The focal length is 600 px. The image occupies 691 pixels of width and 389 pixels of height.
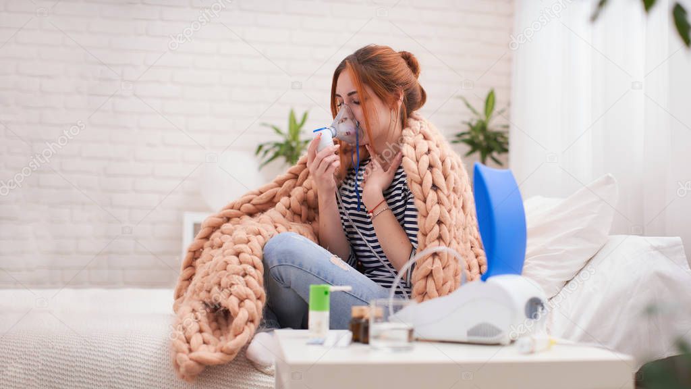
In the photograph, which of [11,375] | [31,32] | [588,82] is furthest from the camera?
[31,32]

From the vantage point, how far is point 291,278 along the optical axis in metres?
1.43

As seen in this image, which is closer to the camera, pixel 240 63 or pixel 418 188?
pixel 418 188

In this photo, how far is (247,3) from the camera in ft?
11.6

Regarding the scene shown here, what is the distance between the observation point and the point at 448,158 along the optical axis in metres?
1.58

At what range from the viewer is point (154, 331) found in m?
1.39

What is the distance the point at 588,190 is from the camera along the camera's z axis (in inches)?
67.4

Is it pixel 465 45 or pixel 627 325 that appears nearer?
pixel 627 325

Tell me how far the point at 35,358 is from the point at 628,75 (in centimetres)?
199

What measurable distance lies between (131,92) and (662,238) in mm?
2842

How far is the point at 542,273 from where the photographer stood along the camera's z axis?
1.63 m

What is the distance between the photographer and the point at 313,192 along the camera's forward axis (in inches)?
71.6

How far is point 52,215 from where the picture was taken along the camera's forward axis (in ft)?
11.0

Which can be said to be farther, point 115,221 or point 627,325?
point 115,221

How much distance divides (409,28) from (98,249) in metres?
2.22

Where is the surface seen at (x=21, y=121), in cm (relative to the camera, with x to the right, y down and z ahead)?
(-179, -40, 333)

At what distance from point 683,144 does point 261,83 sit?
7.85ft

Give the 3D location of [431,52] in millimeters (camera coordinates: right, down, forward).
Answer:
(524, -864, 3658)

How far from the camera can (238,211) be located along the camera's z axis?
5.81ft

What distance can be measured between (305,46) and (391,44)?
52 centimetres

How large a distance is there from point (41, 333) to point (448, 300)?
3.15 ft

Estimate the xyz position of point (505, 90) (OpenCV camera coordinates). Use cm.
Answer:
(100, -65, 376)

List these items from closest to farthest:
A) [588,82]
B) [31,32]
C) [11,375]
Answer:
[11,375]
[588,82]
[31,32]
